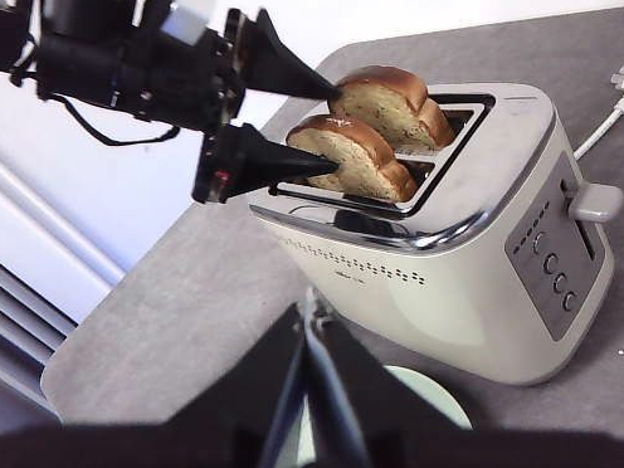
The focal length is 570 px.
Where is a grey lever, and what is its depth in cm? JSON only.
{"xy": [595, 201], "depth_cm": 36.6}
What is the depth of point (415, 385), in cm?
46.9
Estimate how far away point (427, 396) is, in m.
0.455
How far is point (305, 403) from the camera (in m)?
0.121
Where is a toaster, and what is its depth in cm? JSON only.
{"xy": [483, 272], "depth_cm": 34.8}
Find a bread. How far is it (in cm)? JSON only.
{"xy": [369, 171], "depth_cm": 40.9}
